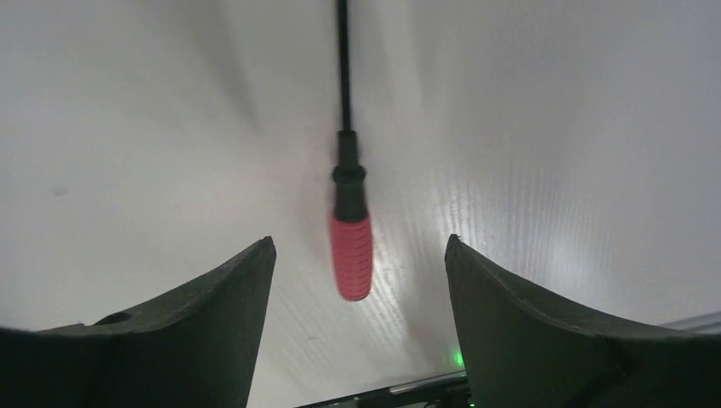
Prompt: depth of the point at (x=189, y=52)
[A] 22.7 cm
[B] 13.6 cm
Response: B

Prompt: depth of the point at (x=634, y=279)
[A] 9.4 cm
[B] 15.4 cm
[C] 25.2 cm
[D] 5.8 cm
Response: C

Prompt: depth of the point at (x=122, y=257)
[A] 19.6 cm
[B] 33.0 cm
Response: A

Prompt: depth of the point at (x=125, y=126)
[A] 15.1 cm
[B] 47.3 cm
[C] 32.3 cm
[D] 22.1 cm
Response: A

Prompt: depth of the point at (x=271, y=246)
[A] 14.4 cm
[B] 7.1 cm
[C] 10.1 cm
[D] 20.5 cm
Response: A

Prompt: depth of the point at (x=538, y=201)
[A] 10.1 cm
[B] 19.9 cm
Response: B

